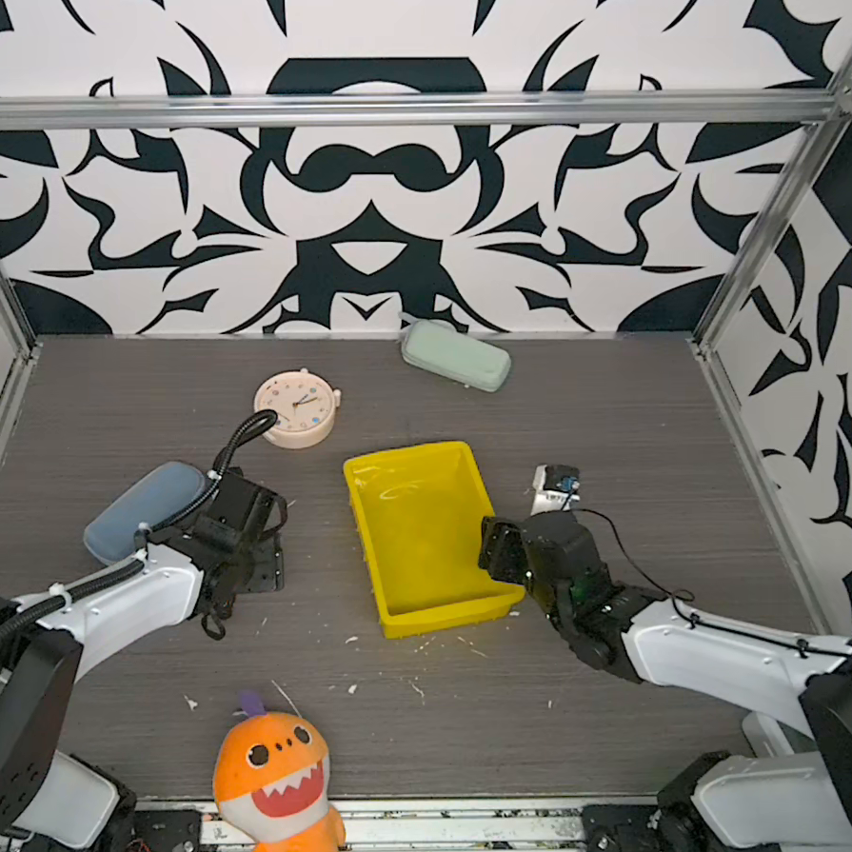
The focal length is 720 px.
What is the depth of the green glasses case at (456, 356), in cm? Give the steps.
Edges: (402, 334), (509, 377)
Real size ≈ 18.8 cm
Size in the image = √((509 - 402)² + (377 - 334)²) = 115 px
Depth = focal length · real size / size in the image = 720 · 18.8 / 115 = 117.7 cm
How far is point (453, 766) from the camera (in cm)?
80.8
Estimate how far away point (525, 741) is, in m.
0.829
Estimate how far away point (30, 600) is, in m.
0.500
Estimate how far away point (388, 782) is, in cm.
79.9
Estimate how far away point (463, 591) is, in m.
0.939
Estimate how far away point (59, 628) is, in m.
0.482
